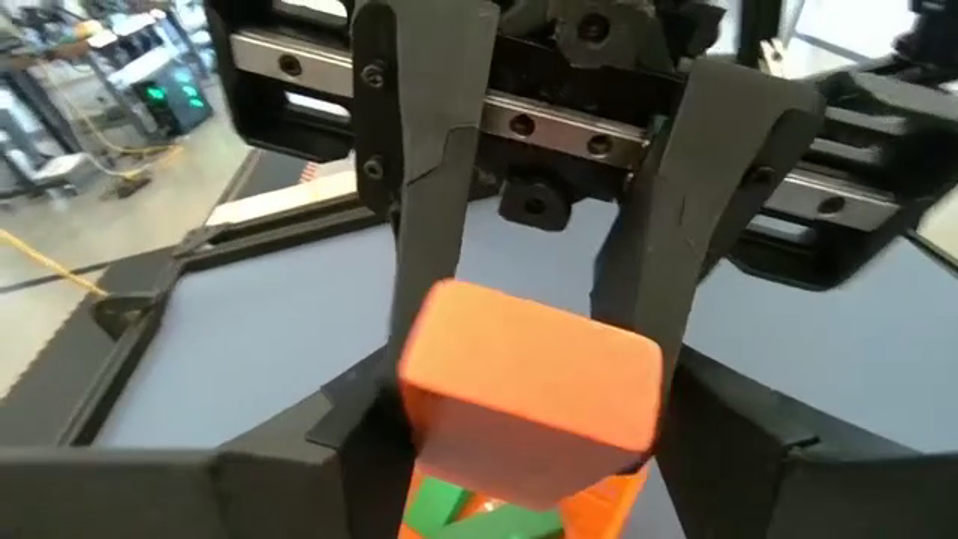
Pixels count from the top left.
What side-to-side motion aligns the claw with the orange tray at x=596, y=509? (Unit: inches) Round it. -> Right by 2 in.
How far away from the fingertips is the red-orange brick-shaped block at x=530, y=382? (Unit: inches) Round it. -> 2 in.
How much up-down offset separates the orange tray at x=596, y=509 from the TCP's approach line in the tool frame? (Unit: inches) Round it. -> Down by 7 in.
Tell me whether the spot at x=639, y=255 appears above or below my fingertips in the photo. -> Above.
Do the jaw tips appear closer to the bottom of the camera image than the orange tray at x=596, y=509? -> No.
